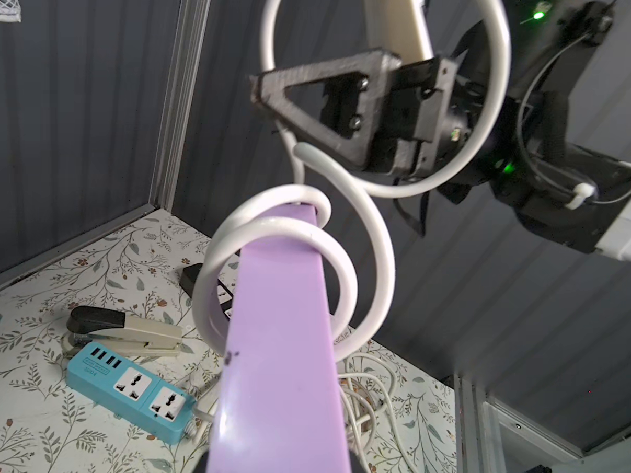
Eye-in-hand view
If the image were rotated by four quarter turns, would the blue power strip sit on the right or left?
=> left
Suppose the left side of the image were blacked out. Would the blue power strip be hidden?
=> yes
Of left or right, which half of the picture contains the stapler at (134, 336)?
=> left
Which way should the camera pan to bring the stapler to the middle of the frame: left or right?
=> left
